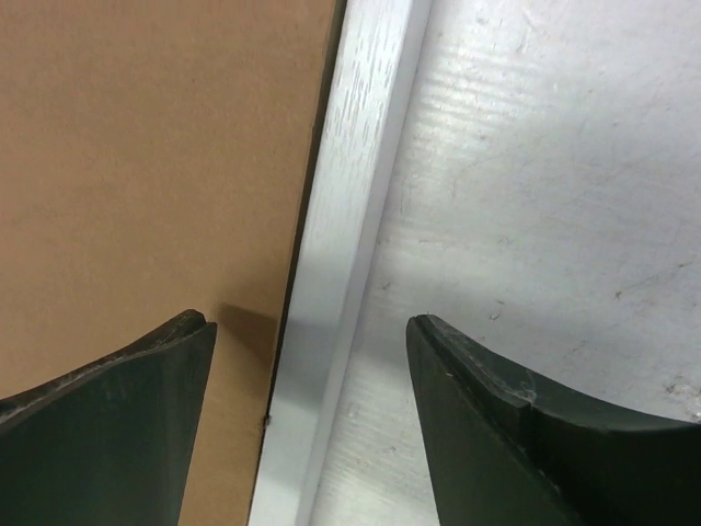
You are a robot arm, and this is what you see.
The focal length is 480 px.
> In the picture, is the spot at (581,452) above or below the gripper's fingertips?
below
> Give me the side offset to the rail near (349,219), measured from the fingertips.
1.3cm to the right
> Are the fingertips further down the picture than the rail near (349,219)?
yes
